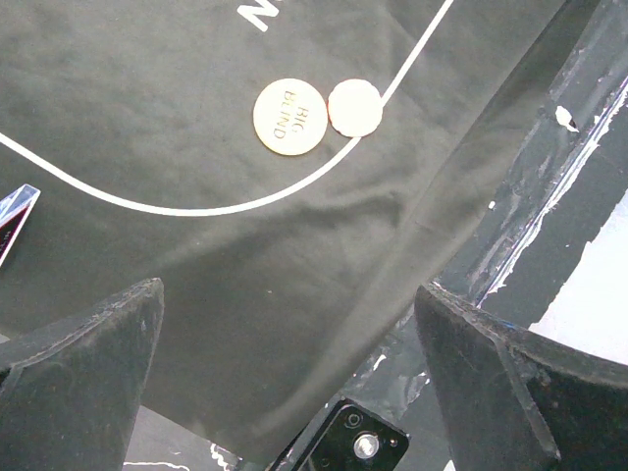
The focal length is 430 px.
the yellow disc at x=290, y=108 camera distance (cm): 28.8
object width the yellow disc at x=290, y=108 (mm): 51
